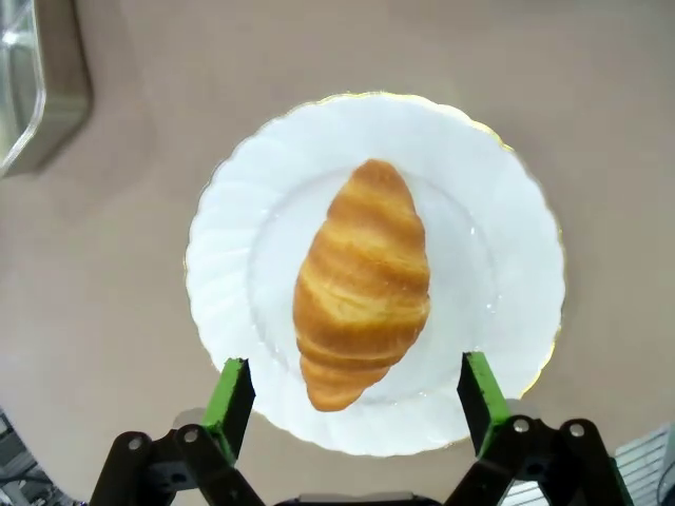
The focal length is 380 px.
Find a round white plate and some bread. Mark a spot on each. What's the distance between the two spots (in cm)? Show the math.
Round white plate: at (493, 241), depth ≈ 18.7 cm
Bread: at (362, 287), depth ≈ 17.1 cm
Difference in the image plane ≈ 7.3 cm
Depth difference = 18.7 - 17.1 = 1.6 cm
Total distance = √(difference in the image plane² + depth difference²) = √(7.3² + 1.6²) = 7.5 cm
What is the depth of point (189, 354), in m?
0.261
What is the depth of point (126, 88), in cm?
21.7
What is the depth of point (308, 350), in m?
0.192
